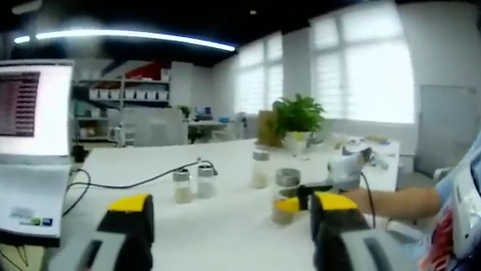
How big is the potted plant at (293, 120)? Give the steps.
True span ≈ 31.3 cm
Edges: (281, 136), (311, 98)
Span in pixels = √((311 - 281)² + (136 - 98)²) = 48 px
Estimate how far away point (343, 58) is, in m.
2.189
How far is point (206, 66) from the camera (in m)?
5.661
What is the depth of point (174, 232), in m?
0.293
